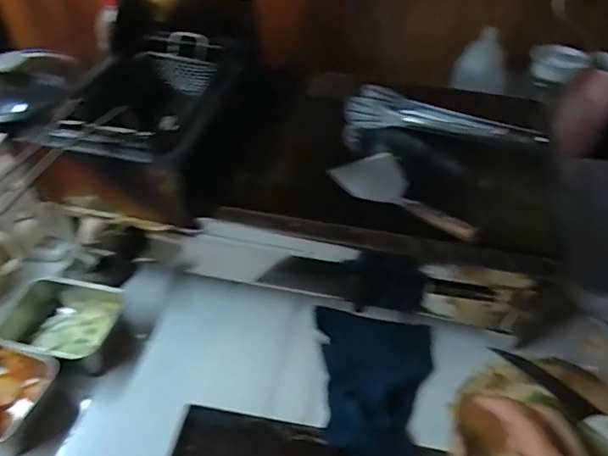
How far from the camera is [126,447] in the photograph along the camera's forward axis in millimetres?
553

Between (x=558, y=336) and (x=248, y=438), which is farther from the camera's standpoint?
(x=558, y=336)

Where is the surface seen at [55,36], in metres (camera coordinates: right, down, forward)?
(-0.474, -0.367, 0.952)

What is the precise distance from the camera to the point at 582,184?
74.5 centimetres

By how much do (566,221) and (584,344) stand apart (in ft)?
0.490

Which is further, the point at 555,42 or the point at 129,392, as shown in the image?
the point at 555,42

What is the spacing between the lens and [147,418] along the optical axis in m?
0.575

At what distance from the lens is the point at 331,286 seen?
26.09 inches

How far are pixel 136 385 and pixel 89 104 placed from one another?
1.199 feet

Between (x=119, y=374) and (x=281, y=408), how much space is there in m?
0.207

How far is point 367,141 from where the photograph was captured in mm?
718

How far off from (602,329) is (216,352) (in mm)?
472

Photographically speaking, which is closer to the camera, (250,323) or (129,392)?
(129,392)

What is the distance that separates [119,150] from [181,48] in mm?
251

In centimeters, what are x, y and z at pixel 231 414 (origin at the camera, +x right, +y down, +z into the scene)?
(-8.4, 21.7, 58.1)

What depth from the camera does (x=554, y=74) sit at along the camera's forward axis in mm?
739

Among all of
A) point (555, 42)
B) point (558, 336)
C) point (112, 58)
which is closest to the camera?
point (558, 336)

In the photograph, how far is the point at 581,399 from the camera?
529mm

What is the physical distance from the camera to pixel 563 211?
23.53 inches

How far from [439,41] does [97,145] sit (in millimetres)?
588

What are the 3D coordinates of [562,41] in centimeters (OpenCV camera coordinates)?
(39.7, -28.7, 76.6)

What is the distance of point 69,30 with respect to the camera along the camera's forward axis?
0.959 metres

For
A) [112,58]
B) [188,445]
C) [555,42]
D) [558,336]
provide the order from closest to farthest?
[188,445] < [558,336] < [112,58] < [555,42]
